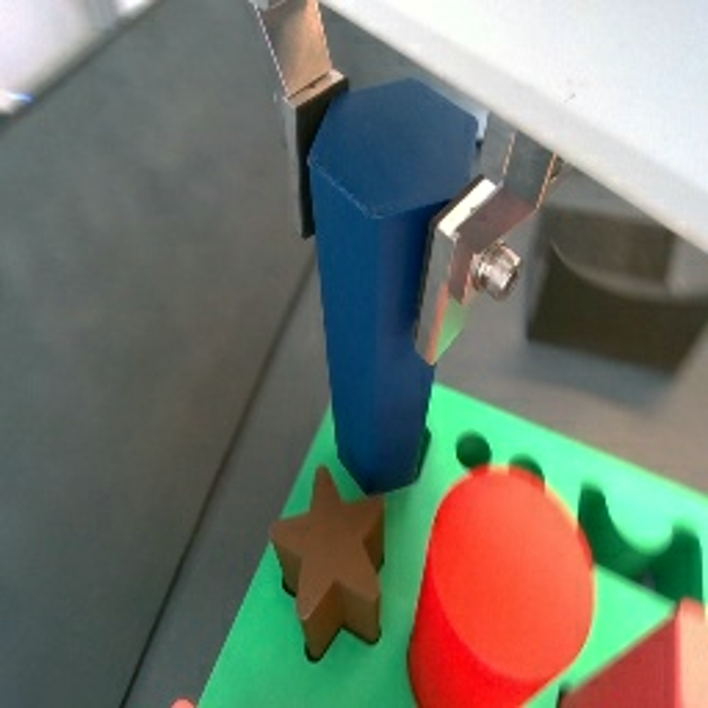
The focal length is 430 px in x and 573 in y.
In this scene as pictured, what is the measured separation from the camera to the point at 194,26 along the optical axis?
0.384 m

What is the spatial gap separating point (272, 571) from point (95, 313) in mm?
170

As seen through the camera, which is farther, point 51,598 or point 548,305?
point 548,305

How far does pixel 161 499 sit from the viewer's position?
0.288 m

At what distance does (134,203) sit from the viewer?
0.313 meters

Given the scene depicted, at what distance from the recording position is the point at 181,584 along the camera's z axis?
28.5 centimetres

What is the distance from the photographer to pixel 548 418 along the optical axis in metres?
0.334

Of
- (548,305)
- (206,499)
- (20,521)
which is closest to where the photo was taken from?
(20,521)

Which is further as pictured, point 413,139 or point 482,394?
point 482,394

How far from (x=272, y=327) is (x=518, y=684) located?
11.65 inches

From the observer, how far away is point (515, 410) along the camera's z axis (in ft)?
1.110

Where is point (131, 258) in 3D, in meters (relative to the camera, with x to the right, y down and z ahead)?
(-0.151, -0.052, 0.304)

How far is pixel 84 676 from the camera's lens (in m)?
0.239

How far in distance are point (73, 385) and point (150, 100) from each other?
182 mm

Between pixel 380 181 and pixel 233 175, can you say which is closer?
pixel 380 181

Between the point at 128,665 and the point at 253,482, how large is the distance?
0.367ft

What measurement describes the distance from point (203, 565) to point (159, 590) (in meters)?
0.029

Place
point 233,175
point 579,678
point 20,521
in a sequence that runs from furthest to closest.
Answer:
1. point 233,175
2. point 20,521
3. point 579,678

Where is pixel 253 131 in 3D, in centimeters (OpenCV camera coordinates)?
(-8.7, -16.0, 40.7)

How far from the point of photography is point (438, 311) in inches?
5.17

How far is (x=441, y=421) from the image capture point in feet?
0.914

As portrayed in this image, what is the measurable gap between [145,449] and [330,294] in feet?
0.621

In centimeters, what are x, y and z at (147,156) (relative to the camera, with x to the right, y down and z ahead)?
(-15.1, -11.5, 32.8)
